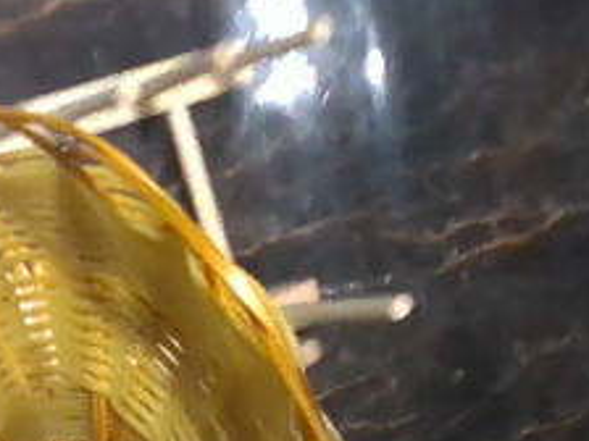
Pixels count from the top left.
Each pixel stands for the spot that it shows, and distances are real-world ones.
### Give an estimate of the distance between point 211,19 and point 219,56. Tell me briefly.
Straight-line distance, point 211,19 to point 219,56: 1.7 centimetres.

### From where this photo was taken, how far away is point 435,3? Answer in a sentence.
From the lens, point 435,3 is about 63.7 centimetres away.

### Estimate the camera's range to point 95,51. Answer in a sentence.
Relative to the camera, point 95,51 sits at a depth of 54.0 centimetres.

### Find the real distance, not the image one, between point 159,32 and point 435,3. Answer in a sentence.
The Euclidean distance from point 159,32 to point 435,3 measures 15.8 centimetres.

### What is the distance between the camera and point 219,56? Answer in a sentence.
From the lens, point 219,56 is about 57.1 centimetres away.

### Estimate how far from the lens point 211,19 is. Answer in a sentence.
The distance between the lens and point 211,19 is 57.1 centimetres.

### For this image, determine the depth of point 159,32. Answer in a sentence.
The image puts point 159,32 at a depth of 55.6 centimetres.

